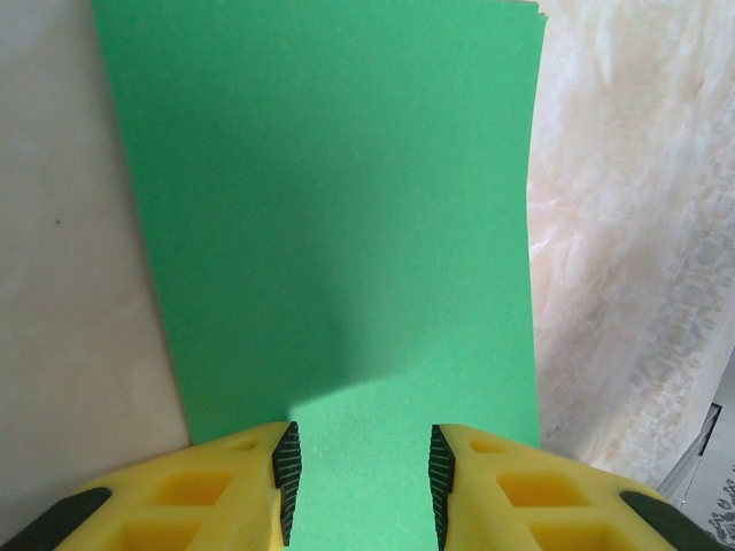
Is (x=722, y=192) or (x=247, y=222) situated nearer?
(x=247, y=222)

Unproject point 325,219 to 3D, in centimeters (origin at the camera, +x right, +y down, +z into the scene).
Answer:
(-0.6, -1.1, 8.3)

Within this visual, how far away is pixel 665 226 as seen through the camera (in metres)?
0.210

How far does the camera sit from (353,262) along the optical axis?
0.090 m

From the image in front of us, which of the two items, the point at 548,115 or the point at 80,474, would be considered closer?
the point at 80,474

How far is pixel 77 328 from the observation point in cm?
6.1

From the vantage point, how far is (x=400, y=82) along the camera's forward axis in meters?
0.083

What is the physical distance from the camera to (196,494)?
0.239 feet

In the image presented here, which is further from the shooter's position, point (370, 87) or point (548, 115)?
point (548, 115)

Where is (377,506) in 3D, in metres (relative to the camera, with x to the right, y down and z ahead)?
(0.005, 0.061, 0.121)

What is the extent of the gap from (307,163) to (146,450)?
0.055m

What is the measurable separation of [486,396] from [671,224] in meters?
0.145

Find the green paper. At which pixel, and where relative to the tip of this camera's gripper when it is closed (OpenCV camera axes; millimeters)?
[333,207], offset (-6, -47, -11)

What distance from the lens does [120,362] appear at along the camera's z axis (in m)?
0.067

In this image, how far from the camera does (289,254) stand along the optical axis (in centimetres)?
8.0

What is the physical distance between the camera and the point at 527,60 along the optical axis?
0.106 metres

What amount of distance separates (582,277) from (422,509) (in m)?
0.099

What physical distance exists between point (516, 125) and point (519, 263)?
41 millimetres
